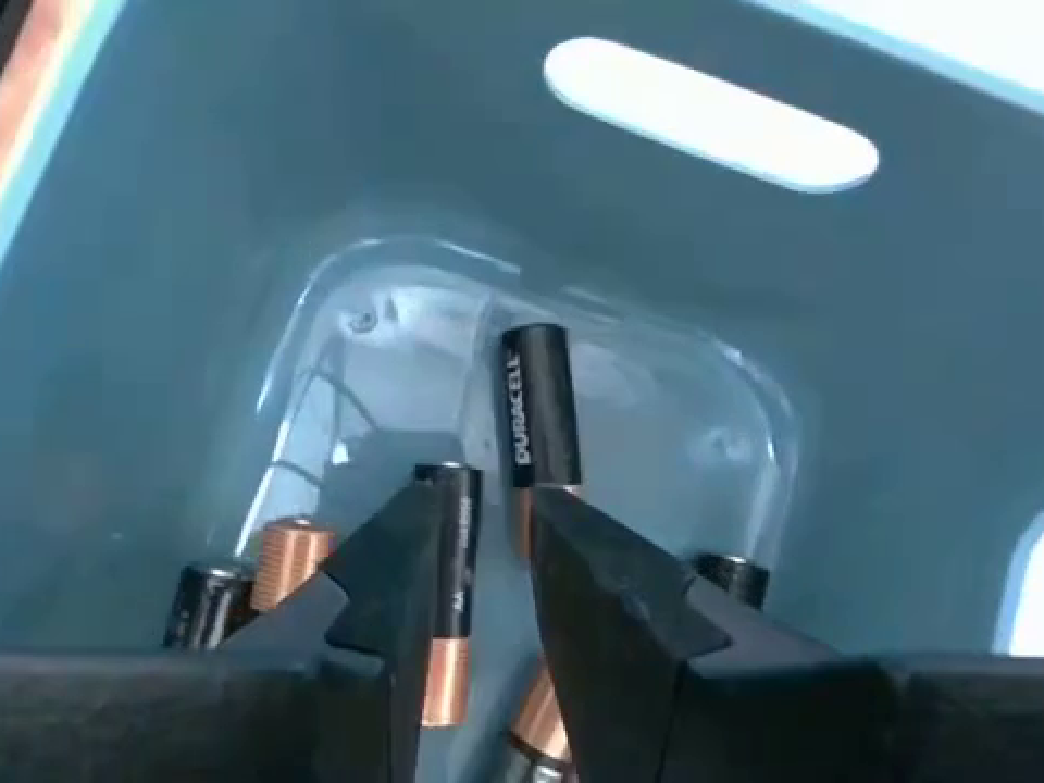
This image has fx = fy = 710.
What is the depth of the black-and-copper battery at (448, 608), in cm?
12.0
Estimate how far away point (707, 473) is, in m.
0.140
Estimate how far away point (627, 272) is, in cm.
12.9
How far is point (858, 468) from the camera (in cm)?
12.9
